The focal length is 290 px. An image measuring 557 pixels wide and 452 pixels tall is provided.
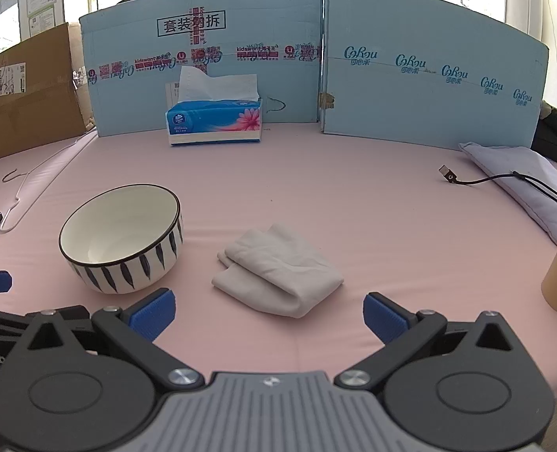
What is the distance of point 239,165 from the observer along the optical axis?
1.311 ft

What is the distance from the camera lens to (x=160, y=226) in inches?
9.76

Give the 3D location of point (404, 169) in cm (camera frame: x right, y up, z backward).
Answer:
(18.6, 8.3, -39.7)

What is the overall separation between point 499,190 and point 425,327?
42.9 cm

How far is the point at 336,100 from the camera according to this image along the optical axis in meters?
0.454

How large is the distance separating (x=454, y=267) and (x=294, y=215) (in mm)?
175

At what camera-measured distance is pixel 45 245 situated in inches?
10.13

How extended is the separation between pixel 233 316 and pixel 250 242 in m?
0.068

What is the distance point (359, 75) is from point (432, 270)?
0.337 meters

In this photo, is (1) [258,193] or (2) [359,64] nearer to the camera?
(1) [258,193]

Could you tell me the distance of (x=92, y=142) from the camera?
506 mm

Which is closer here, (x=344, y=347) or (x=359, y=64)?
(x=344, y=347)

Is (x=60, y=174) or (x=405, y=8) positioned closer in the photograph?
(x=405, y=8)

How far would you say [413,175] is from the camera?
1.259 feet

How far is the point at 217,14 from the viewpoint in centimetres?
40.7

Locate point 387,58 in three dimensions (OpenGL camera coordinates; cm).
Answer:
(18.0, 27.1, -39.5)

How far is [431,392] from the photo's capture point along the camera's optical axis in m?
0.047
